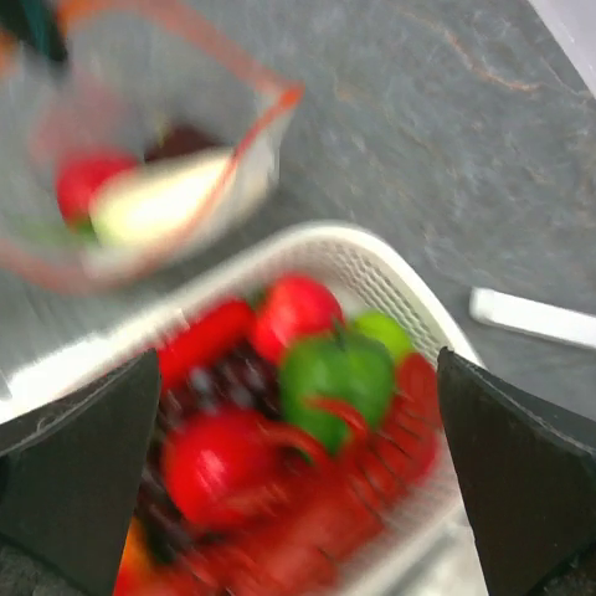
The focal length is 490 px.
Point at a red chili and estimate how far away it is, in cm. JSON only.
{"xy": [224, 325], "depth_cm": 35.9}
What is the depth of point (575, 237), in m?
0.501
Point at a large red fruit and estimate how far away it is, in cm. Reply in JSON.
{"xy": [219, 456], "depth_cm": 29.1}
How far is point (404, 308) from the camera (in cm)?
39.5
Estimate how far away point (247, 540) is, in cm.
28.2
